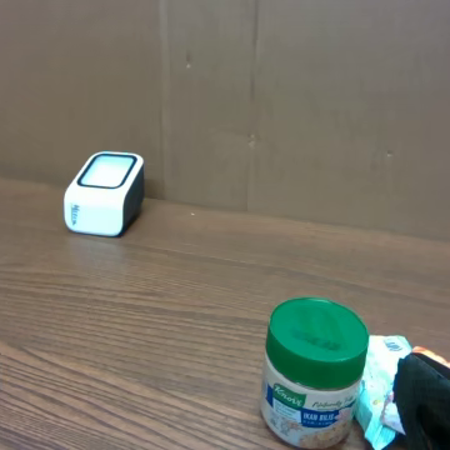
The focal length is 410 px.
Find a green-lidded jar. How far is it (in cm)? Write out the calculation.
Position in the image: (315, 373)
Edges: (264, 366), (361, 379)
Apparent size = √((361 − 264)² + (379 − 366)²) = 98 px
Real size ≈ 6.1 cm
Depth = focal length × real size ÷ apparent size = 410 × 6.1 ÷ 98 = 25.5 cm
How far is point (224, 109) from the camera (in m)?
0.603
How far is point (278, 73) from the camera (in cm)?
55.6
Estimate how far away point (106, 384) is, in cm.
32.9
